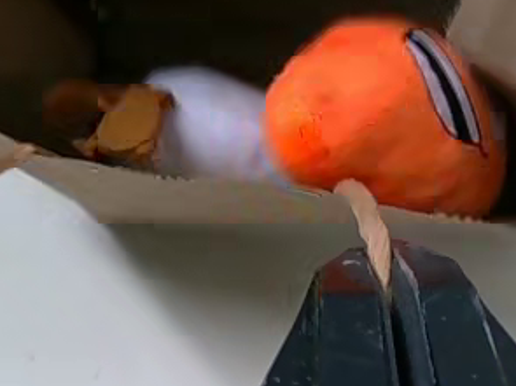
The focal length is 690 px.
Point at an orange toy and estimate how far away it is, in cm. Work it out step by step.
Position in the image: (378, 103)
Opposite edges: (270, 87), (499, 133)
Size in the image = sqrt((499 - 270)**2 + (133 - 87)**2) = 234 px
Real size ~ 6.9 cm
Depth = focal length * real size / size in the image = 690 * 6.9 / 234 = 20.3 cm
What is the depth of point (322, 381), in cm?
6.5
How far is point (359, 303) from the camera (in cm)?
7.5
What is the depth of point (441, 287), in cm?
7.8
